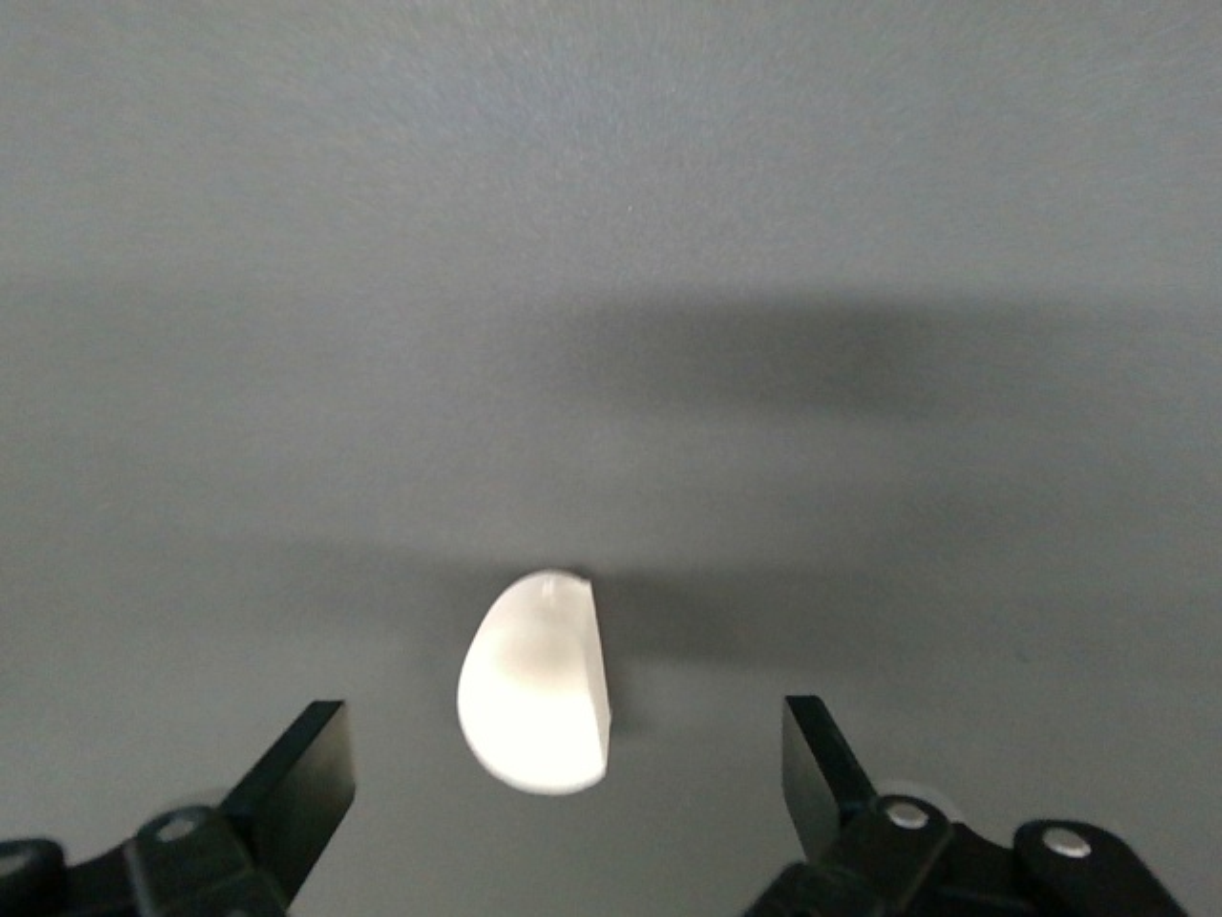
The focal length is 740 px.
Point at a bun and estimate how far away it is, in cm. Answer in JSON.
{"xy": [539, 686], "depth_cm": 22.5}
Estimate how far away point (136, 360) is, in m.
0.227
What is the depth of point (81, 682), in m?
0.275
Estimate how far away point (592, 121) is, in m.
0.194
